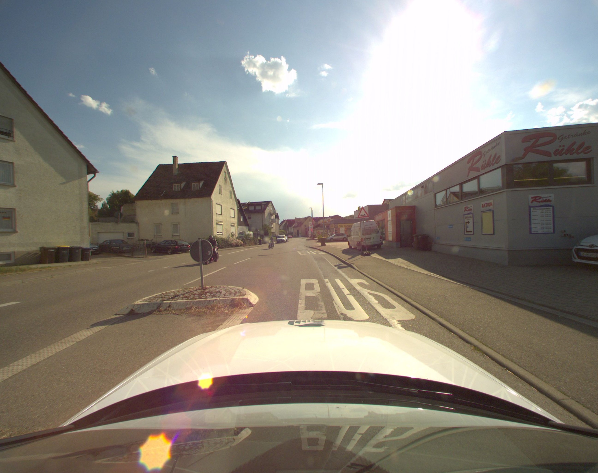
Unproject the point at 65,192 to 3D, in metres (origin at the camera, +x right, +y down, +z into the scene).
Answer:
(-16.34, -2.93, 15.39)

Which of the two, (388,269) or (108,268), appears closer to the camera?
(388,269)

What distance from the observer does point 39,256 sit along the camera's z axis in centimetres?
1409

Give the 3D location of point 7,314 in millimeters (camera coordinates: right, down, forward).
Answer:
(-5981, 1590, 4531)

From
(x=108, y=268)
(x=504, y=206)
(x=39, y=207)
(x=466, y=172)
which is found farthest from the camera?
(x=39, y=207)

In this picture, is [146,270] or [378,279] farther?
[146,270]

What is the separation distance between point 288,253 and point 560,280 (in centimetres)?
1672

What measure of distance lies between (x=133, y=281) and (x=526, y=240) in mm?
14027

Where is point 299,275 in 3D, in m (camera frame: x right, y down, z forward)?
(-0.16, 1.54, 8.61)

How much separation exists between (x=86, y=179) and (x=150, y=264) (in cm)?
978

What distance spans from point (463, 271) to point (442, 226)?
5.91 m

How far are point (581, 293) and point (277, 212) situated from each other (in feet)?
231

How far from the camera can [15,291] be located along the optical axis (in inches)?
263

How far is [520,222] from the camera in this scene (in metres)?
7.91

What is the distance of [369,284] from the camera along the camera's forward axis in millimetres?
6971

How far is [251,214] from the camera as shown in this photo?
68.1 m

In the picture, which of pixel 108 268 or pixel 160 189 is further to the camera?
pixel 160 189

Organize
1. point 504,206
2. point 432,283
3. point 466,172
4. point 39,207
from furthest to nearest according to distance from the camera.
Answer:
1. point 39,207
2. point 466,172
3. point 504,206
4. point 432,283

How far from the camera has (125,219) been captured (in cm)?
2944

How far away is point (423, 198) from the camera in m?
15.6

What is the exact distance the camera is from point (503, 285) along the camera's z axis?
581cm

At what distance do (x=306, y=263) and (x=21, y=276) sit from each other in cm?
1204

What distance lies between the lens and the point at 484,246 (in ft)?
29.8
